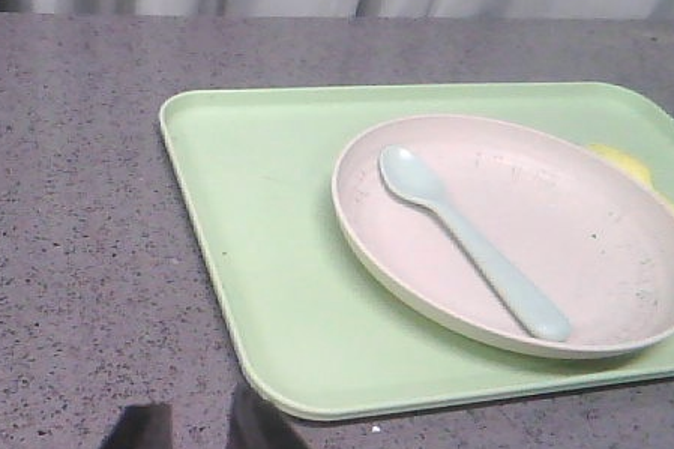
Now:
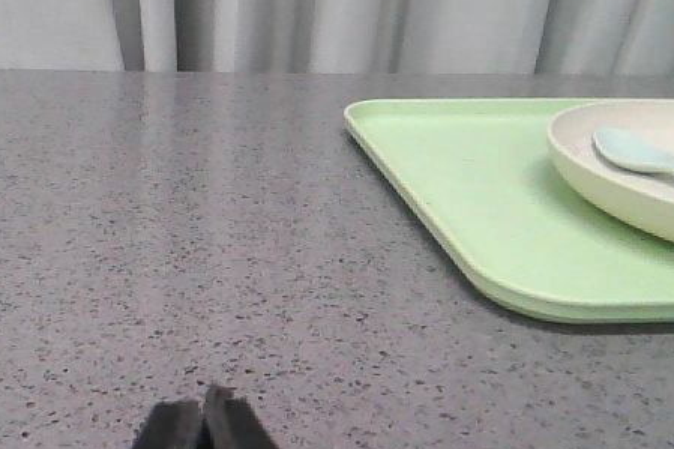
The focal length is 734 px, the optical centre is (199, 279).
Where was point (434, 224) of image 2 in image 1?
[222, 301]
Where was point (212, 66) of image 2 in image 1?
[31, 2]
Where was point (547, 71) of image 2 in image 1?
[367, 13]
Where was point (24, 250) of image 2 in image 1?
out of view
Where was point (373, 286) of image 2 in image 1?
[164, 375]
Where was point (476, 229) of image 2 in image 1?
[263, 287]
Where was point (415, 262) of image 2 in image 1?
[205, 336]
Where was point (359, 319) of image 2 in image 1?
hidden
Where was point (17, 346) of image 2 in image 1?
out of view
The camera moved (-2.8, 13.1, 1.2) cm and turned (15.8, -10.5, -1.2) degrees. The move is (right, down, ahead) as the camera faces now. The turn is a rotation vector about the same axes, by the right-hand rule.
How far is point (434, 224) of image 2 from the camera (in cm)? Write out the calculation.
Same point in image 1: (222, 301)
Lens distortion: small
Corrected for the turn = (222, 301) rotated by (-15.8, 10.5, 1.2) degrees = (362, 516)
Shift in y = 516 - 224 = 292 px
Pixels from centre = 516 - 279 = 237 px
Depth = (focal length * move down - pixels from centre * move ahead) / shift = (734 * 13.1 - 237 * 1.2) / 292 = (9615.4 - 284.4) / 292 = 9331 / 292 = 32.0 cm
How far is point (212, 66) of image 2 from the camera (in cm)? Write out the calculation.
Same point in image 1: (31, 2)
Lens distortion: small
Corrected for the turn = (31, 2) rotated by (-15.8, 10.5, 1.2) degrees = (178, 219)
Shift in y = 219 - 66 = 153 px
Pixels from centre = 219 - 279 = -60 px
Depth = (focal length * move down - pixels from centre * move ahead) / shift = (734 * 13.1 - (-60) * 1.2) / 153 = (9615.4 - (-72)) / 153 = 9687.4 / 153 = 63.3 cm
